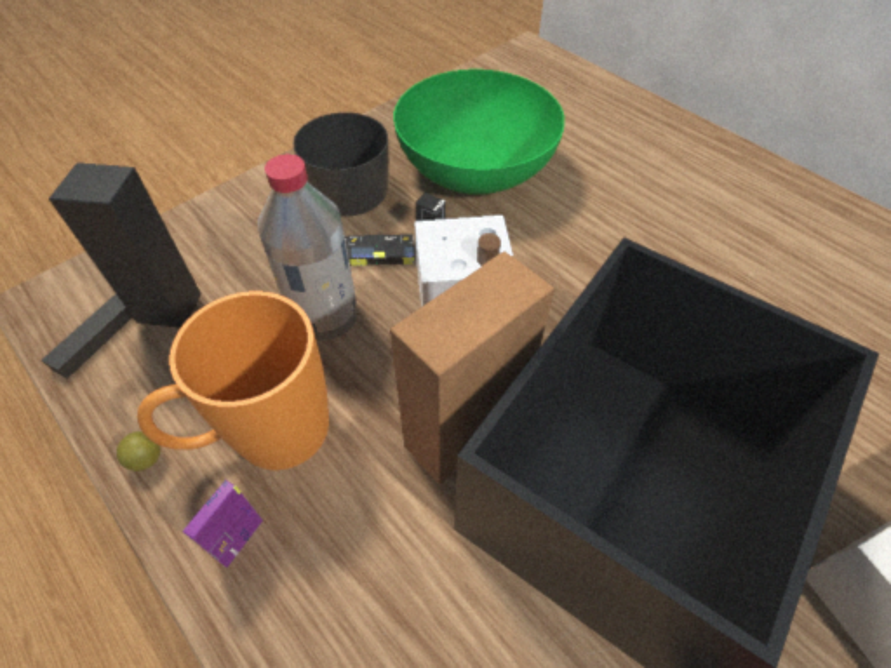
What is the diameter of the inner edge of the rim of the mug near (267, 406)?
9.2 cm
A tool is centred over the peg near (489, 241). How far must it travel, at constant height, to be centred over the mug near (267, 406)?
22.9 cm
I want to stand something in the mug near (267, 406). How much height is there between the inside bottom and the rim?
12.3 cm
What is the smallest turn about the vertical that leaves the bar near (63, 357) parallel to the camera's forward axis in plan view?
27°
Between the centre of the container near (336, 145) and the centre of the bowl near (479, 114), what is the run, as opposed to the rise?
16.1 cm
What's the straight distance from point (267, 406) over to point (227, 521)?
9.3 cm
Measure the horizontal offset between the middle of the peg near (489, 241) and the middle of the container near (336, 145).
23.9 cm
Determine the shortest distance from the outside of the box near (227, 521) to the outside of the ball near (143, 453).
9.5 cm
